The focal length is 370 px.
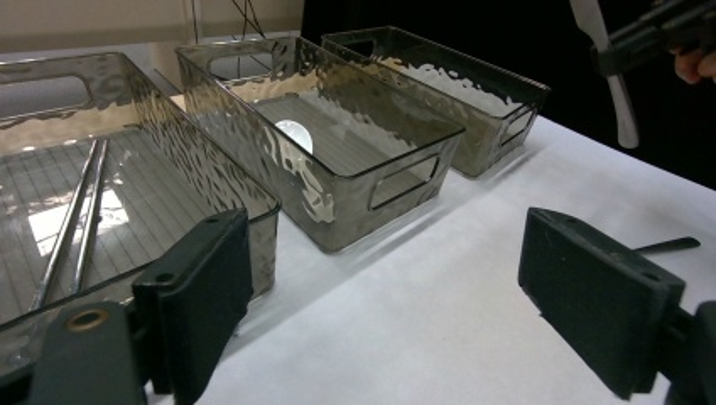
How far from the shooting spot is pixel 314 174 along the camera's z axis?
25.7 cm

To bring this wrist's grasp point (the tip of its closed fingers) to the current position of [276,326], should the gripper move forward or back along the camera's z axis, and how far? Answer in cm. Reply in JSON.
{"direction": "forward", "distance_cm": 12.2}

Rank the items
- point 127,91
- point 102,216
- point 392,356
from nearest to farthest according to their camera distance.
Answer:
1. point 392,356
2. point 102,216
3. point 127,91

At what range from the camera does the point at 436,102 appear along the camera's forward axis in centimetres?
39.2

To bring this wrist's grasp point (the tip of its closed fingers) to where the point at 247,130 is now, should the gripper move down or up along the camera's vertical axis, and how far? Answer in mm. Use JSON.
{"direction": "up", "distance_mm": 69}

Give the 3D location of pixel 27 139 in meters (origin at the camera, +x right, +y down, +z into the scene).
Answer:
(-0.294, -0.057, 0.324)

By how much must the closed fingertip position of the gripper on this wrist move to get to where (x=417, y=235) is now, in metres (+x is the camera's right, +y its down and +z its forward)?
(0.043, 0.021, 0.209)

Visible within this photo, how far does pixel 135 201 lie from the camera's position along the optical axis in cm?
29.6

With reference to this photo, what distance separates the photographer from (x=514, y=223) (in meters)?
0.357

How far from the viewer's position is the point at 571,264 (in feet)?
0.253

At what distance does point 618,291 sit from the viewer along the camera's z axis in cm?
6.6

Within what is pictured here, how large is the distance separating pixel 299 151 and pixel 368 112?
0.566 ft

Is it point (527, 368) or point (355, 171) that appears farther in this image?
point (355, 171)

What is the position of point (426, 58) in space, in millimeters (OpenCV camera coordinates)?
(102, -217, 548)

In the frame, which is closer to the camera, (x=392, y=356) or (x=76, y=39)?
(x=392, y=356)

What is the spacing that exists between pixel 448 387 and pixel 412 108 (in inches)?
9.85

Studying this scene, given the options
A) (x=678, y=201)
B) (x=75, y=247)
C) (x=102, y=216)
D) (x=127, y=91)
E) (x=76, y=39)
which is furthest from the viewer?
(x=76, y=39)

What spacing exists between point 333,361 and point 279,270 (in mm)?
79

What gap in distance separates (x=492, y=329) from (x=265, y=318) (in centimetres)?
15.7

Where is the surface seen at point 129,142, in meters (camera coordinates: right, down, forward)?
(-0.224, -0.059, 0.356)

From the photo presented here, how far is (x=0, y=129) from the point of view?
1.019ft

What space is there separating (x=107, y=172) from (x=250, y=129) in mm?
135

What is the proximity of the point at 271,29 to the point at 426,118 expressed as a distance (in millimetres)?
1531

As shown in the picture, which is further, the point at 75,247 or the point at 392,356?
the point at 75,247

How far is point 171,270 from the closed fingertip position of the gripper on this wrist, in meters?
0.064

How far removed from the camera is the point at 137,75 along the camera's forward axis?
320mm

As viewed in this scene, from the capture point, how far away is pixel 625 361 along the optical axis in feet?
0.216
